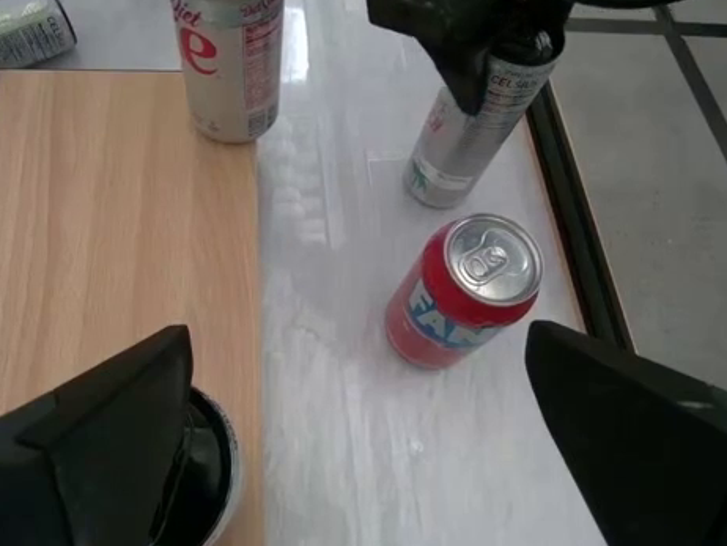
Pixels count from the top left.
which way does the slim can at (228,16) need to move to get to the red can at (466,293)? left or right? right
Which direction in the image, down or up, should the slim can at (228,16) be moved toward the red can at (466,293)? down
